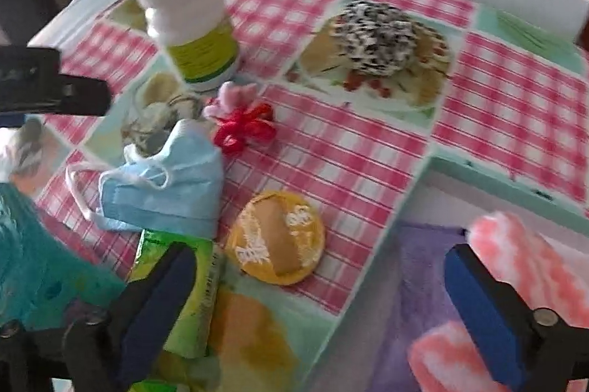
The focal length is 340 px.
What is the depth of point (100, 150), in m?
0.228
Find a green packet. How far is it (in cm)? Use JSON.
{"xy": [188, 336], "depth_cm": 13.9}
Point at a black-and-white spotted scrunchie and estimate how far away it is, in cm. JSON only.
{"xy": [371, 33], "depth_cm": 19.8}
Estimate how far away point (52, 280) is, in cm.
10.3
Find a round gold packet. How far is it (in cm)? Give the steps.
Location: (278, 238)
Opposite edges: (255, 277), (303, 197)
Size in pixels = sqrt((303 - 255)^2 + (277 - 197)^2) = 93 px
Physical size: about 4.9 cm
Distance from the camera = focal length * physical size / size in pixels = 340 * 4.9 / 93 = 17.9 cm
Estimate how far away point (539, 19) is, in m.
0.294
